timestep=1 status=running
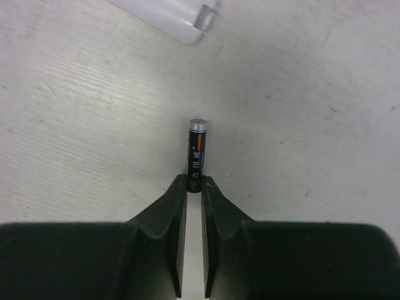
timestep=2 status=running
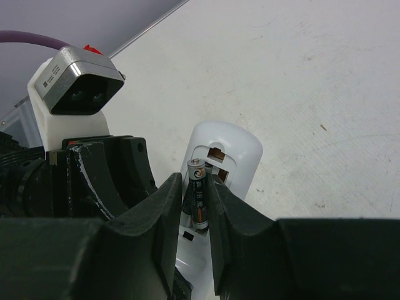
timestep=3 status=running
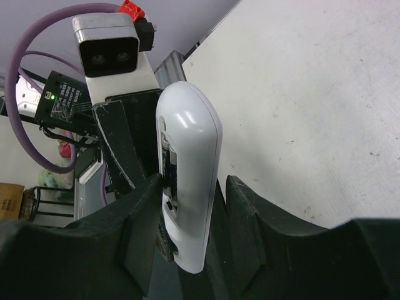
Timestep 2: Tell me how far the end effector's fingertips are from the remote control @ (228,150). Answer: about 29 mm
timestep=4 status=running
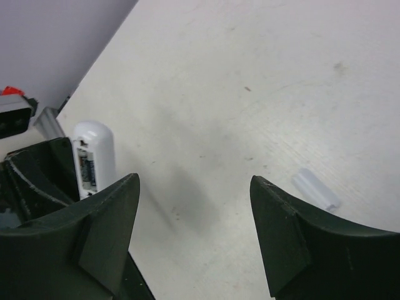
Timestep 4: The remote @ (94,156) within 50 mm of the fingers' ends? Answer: no
